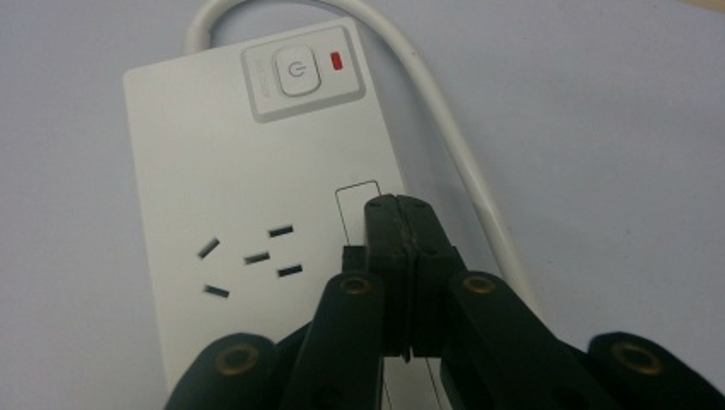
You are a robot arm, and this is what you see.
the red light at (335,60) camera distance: 128 mm
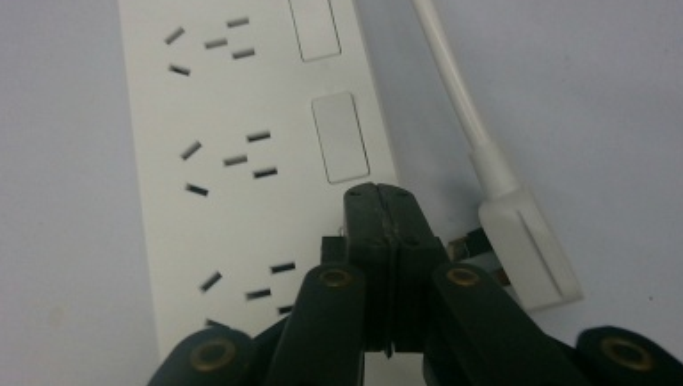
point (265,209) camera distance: 124 mm
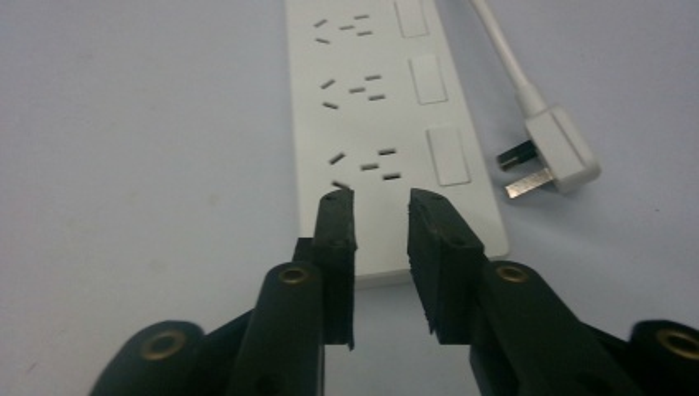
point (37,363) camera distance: 166 mm
